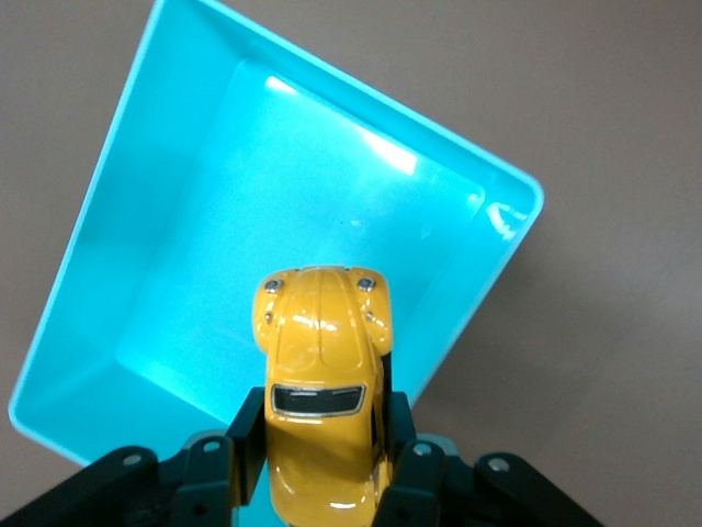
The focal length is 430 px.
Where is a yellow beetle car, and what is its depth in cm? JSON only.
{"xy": [323, 326], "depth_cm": 13.8}
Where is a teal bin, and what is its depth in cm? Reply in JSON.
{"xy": [252, 161], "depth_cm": 34.7}
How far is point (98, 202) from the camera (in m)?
0.279
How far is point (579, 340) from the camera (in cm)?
35.0
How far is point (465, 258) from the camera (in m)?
0.317
